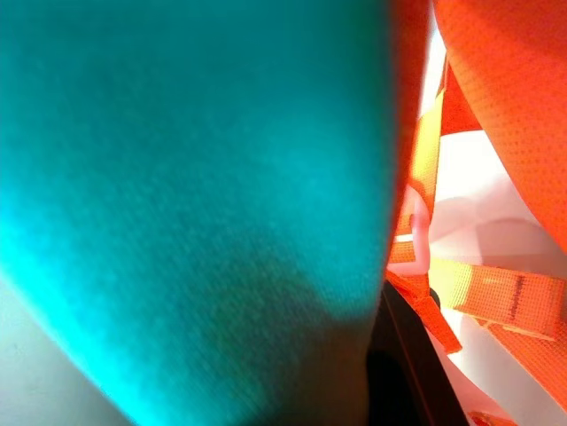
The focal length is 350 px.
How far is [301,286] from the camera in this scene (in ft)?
0.19

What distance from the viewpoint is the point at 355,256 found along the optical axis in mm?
63

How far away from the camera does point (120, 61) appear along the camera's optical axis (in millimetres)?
47

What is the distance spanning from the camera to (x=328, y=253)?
6.0cm

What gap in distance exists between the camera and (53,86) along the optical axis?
0.143 feet

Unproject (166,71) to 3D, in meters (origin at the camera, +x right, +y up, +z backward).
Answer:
(-0.016, 0.020, -0.049)

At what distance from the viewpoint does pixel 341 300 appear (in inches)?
2.47

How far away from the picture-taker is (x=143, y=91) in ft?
0.16

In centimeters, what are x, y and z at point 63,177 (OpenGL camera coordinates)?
(-2.9, 0.5, -4.6)

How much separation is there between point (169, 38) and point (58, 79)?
1.5cm

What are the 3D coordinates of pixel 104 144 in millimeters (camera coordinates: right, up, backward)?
(-24, 9, -47)

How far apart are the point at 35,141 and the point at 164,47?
0.83 inches

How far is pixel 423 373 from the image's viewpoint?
0.06 m

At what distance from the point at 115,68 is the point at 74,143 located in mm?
11

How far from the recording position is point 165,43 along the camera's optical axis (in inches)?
1.91
